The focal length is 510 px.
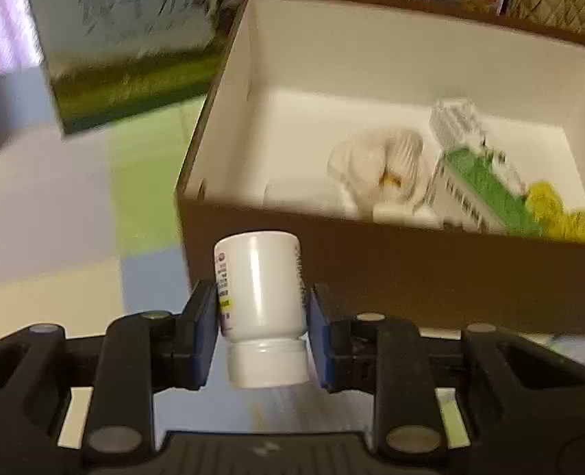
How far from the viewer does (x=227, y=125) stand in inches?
14.94

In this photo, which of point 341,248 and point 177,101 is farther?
point 177,101

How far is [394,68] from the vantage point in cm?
45.1

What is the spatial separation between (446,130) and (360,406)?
25.8 centimetres

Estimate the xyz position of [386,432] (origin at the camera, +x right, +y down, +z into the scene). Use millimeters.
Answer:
(13, 28, 68)

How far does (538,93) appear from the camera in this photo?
45.2cm

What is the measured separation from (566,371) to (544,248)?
198mm

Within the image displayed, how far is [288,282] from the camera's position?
0.489ft

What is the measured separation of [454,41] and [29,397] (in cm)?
44.3

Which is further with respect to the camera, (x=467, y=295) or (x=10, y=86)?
(x=10, y=86)

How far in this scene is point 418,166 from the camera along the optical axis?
41.5 centimetres

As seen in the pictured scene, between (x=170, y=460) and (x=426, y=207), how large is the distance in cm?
37.5

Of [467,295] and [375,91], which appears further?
[375,91]

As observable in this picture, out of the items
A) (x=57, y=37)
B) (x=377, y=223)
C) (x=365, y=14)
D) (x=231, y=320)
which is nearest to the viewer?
(x=231, y=320)

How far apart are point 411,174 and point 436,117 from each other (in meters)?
0.11

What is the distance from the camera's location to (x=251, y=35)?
17.14 inches

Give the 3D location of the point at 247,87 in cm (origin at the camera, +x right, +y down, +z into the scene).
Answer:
(-4.1, -13.9, 46.1)

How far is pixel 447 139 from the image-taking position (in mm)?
444

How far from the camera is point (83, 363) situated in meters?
0.10

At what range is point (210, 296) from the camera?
0.456 feet

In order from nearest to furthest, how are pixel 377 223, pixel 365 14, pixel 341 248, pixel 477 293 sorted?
pixel 377 223 < pixel 341 248 < pixel 477 293 < pixel 365 14

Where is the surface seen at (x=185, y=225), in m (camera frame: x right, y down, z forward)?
(-0.058, -0.006, 0.272)

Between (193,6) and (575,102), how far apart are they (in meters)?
0.38
